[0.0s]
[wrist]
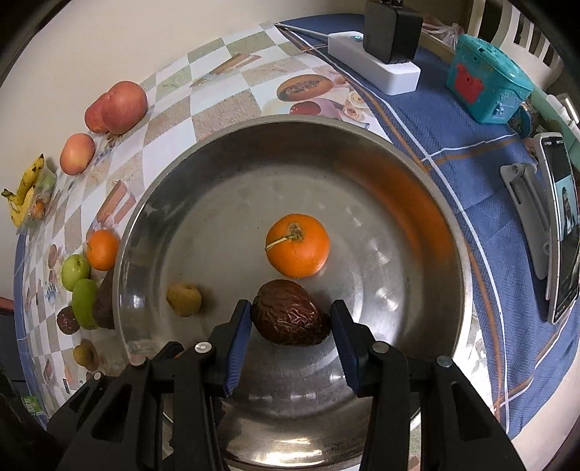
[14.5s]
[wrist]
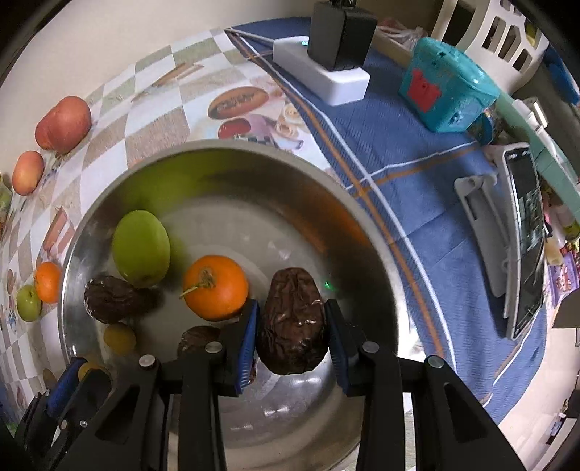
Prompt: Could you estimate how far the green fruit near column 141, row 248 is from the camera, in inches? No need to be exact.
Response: Maybe 4 inches.

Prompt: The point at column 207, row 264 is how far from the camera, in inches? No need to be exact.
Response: The camera is 4 inches from the point at column 207, row 264.

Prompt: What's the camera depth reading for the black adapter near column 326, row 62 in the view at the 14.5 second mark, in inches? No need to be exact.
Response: About 6 inches.

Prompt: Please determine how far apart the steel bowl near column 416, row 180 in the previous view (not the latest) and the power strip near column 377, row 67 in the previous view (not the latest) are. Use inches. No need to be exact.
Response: That's roughly 6 inches.

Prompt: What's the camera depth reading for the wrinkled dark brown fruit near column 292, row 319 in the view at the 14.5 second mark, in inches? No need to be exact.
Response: 4 inches or so.

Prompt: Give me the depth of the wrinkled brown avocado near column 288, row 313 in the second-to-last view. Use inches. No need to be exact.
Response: 4 inches, roughly.

